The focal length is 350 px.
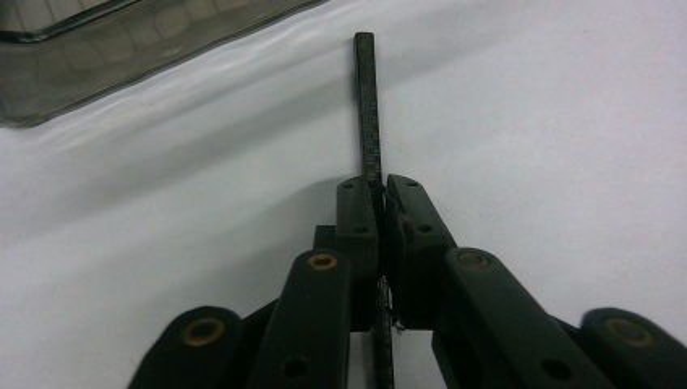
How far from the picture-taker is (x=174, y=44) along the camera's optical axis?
0.347ft

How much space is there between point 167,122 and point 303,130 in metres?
0.045

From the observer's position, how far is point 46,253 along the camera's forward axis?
0.367ft

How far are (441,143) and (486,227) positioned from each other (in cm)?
3.0

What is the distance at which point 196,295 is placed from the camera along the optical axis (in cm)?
11.0

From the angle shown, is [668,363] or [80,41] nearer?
[668,363]

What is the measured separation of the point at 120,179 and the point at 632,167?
16.6 centimetres

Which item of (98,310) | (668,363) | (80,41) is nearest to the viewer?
(668,363)

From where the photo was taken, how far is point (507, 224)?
0.111m

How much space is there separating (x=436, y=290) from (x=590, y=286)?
0.212 ft

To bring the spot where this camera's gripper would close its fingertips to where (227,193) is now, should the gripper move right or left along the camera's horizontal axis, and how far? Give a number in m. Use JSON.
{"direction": "left", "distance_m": 0.047}

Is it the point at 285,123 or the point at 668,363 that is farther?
the point at 285,123

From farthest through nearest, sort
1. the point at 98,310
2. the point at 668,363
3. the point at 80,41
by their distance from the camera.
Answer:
the point at 98,310 → the point at 80,41 → the point at 668,363

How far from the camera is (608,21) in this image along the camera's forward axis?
0.384ft

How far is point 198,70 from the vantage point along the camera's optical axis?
0.383ft

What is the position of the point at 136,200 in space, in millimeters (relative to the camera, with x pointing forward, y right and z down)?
(113, -67, 2)

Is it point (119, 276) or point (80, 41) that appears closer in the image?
point (80, 41)

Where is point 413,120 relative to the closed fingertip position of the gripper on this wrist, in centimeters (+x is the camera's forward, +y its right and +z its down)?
(0.1, 1.3, -3.2)

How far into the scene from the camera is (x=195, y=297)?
0.361ft

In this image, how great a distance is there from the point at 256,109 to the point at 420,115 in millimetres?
54

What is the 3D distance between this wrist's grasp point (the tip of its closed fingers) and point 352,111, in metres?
0.036

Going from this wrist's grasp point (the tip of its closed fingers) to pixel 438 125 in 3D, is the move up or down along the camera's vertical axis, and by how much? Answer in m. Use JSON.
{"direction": "up", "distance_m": 0.030}

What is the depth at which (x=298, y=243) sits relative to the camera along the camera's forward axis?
11.1cm

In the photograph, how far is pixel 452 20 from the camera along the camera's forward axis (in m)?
0.118

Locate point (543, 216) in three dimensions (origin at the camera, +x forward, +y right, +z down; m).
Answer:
(0.111, 0.063, 0.007)

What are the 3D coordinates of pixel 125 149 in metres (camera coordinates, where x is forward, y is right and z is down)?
(0.115, -0.072, -0.015)
